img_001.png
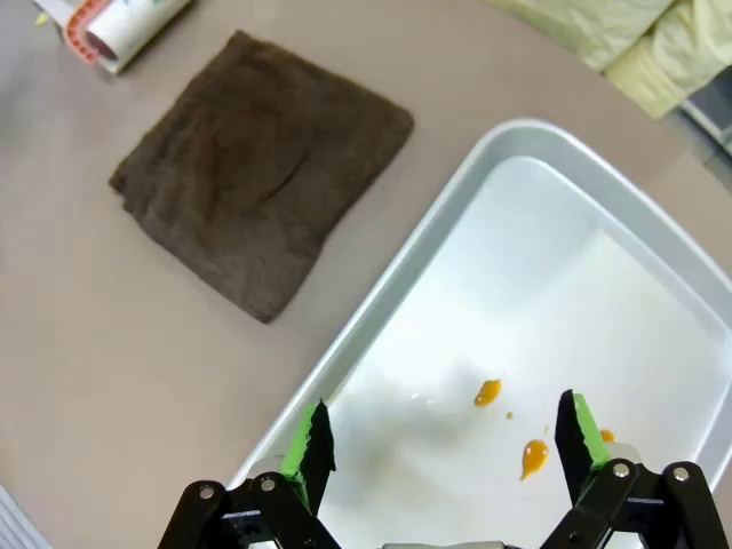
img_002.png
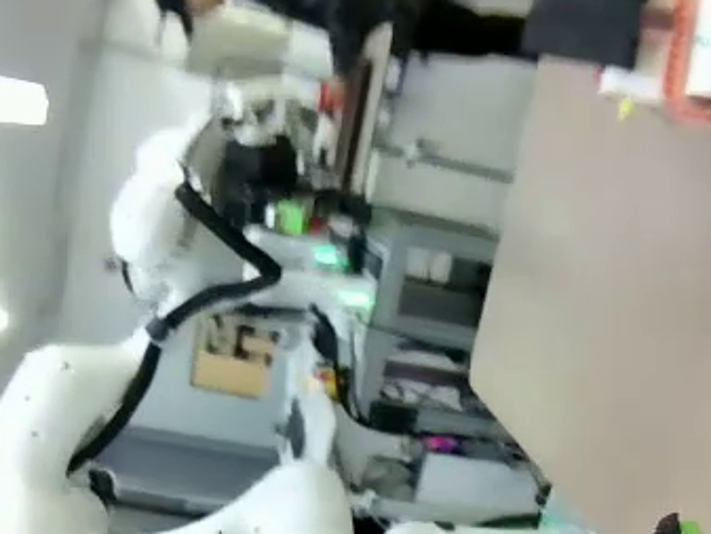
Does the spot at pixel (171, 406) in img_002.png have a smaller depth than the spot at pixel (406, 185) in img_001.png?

No.

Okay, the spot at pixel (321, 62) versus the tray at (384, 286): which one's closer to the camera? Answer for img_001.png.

The tray at (384, 286).

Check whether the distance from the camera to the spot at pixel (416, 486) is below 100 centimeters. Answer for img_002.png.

No.

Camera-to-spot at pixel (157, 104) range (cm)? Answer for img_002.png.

Approx. 569.7 centimeters.

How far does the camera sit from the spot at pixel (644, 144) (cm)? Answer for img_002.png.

Approx. 64.7 centimeters.

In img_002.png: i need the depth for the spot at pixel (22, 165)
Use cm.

Approx. 439.5 centimeters.

